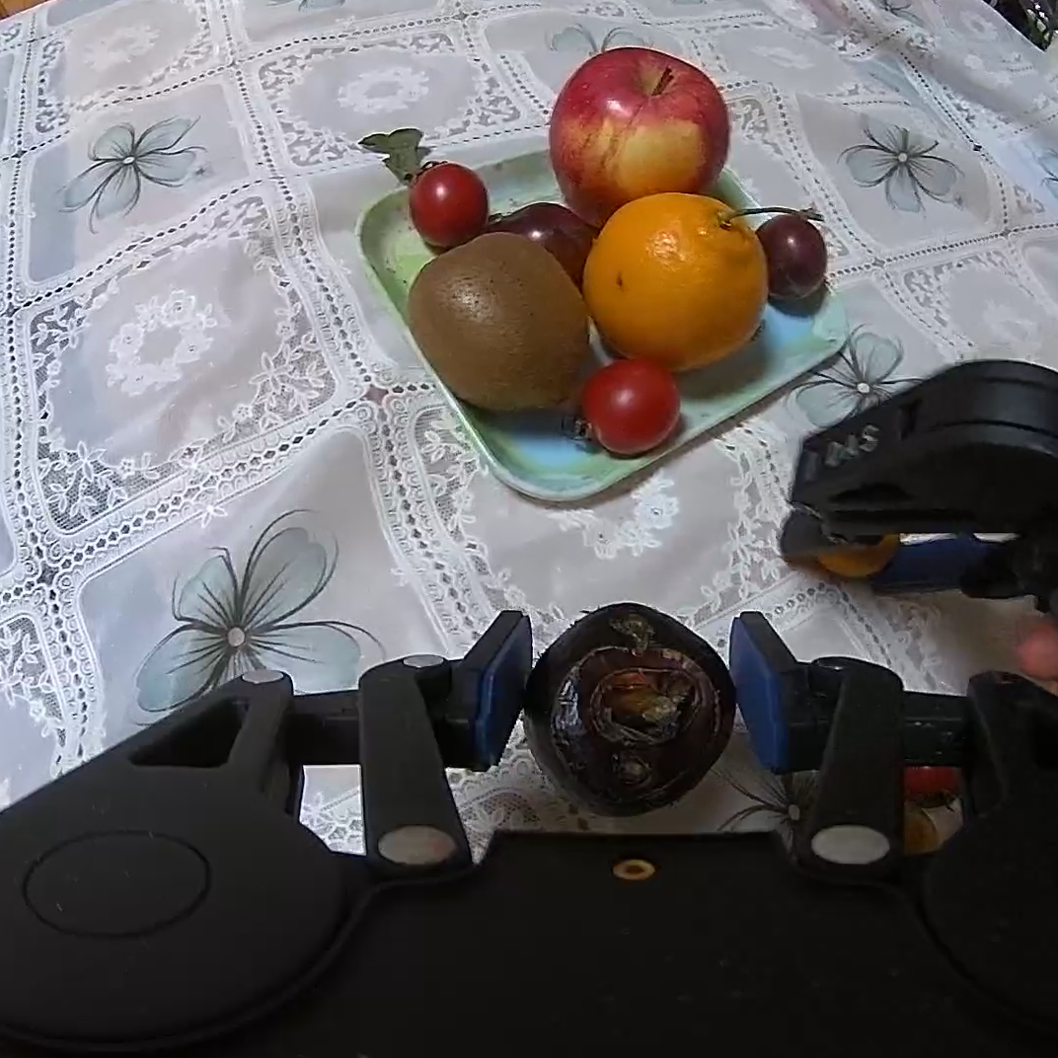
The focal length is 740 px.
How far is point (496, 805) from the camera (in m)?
0.184
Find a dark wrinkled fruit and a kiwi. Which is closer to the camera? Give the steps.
Dark wrinkled fruit: at (630, 726), depth ≈ 12.8 cm
Kiwi: at (496, 337), depth ≈ 22.2 cm
Comparison: 12.8 < 22.2
Closer: dark wrinkled fruit
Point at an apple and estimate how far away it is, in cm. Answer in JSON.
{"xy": [640, 129], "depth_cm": 25.6}
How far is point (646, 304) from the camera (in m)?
0.245
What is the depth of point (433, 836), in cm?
6.2
